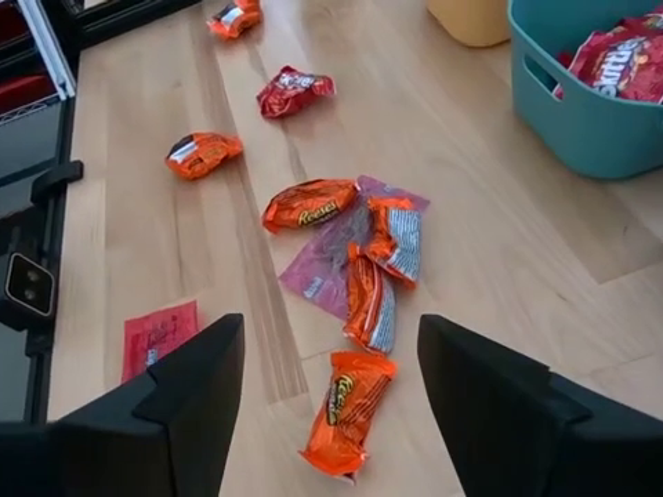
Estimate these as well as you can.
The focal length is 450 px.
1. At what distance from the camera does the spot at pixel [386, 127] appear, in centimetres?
39
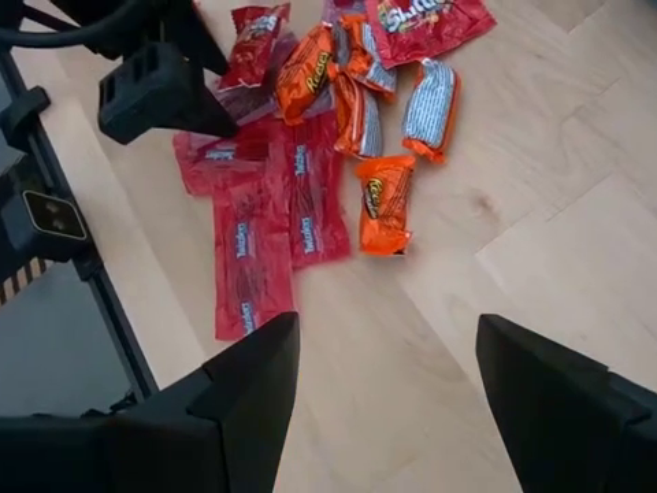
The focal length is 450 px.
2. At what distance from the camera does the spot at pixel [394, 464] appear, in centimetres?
26
